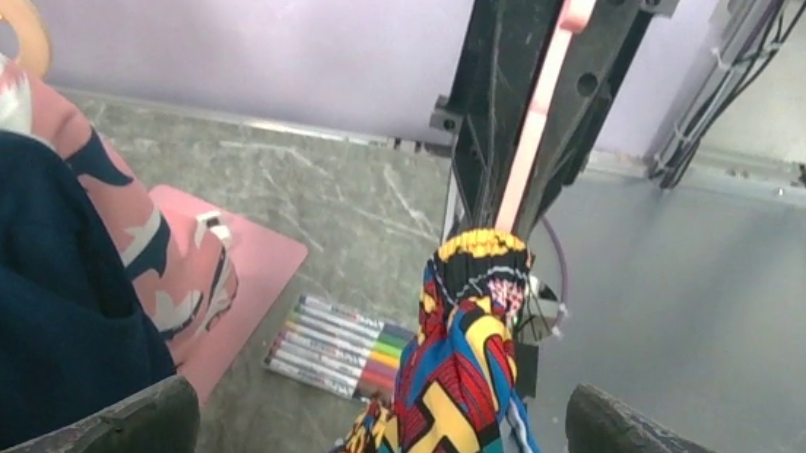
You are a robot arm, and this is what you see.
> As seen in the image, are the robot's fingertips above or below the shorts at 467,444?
Above
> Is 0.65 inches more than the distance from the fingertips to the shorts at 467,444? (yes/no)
No
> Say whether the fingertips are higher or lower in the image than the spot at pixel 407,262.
Lower
